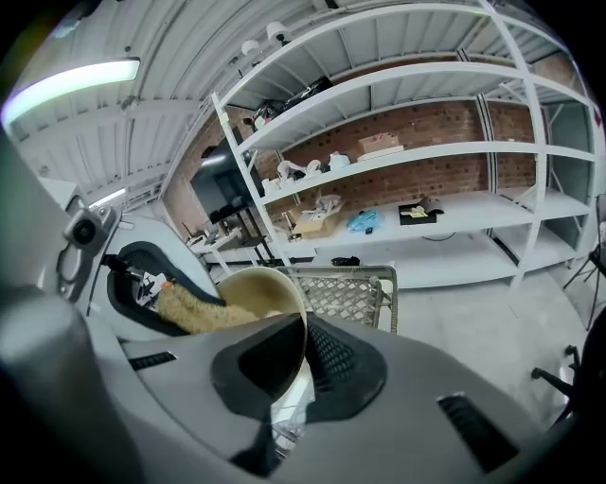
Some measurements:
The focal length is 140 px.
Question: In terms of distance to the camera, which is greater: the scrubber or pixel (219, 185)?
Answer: pixel (219, 185)

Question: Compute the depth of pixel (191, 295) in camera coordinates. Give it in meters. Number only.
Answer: 0.09

